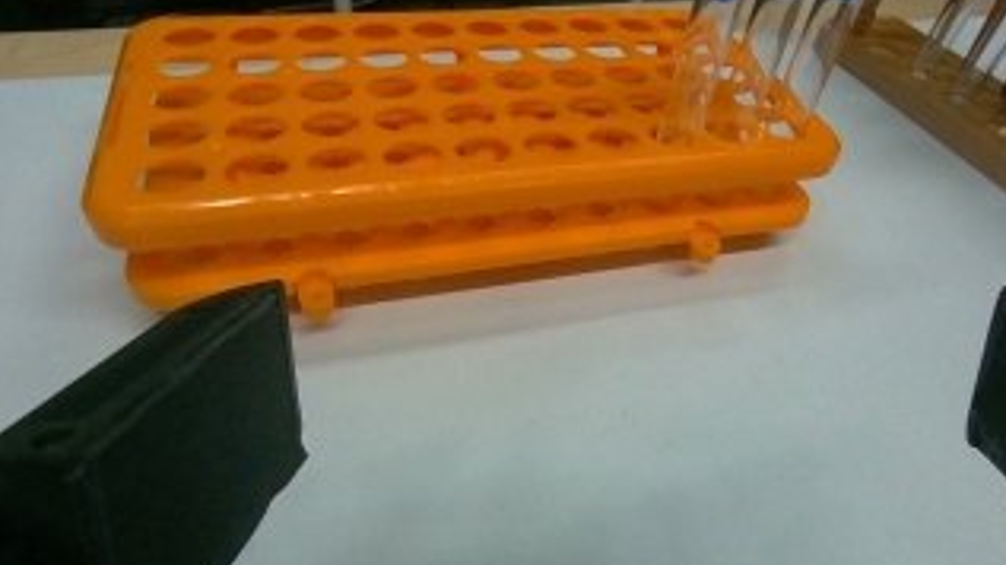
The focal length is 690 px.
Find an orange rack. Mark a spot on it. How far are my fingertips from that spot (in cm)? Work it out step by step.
Where the fingertips would meet: at (626, 329), depth ~ 11.4 cm
Orange rack: at (341, 150), depth ~ 21.2 cm
Ahead = object depth - fingertip depth = 21.2 - 11.4 = 9.8 cm
Right of the fingertips ~ -8.0 cm
Down from the fingertips ~ -4.8 cm
Straight-line distance = sqrt(ahead**2 + right**2 + down**2) = sqrt(9.8**2 + (-8.0)**2 + (-4.8)**2) = 13.5 cm
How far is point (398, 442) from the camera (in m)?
0.20
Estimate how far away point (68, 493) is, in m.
0.06
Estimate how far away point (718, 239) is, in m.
0.28
